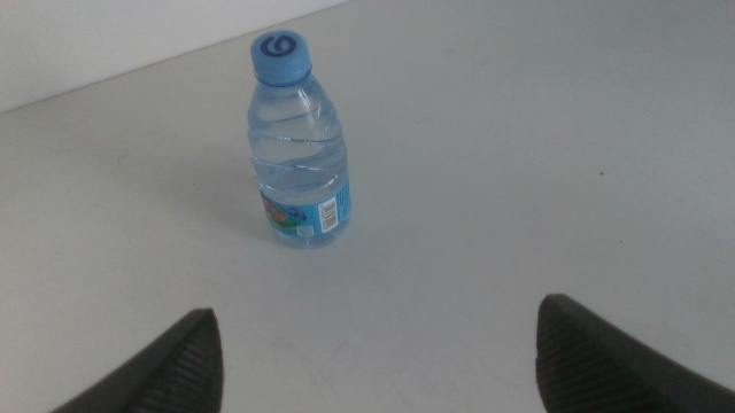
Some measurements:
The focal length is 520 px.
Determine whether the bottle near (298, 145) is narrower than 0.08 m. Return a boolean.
True
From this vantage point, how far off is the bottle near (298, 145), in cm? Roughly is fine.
31 cm
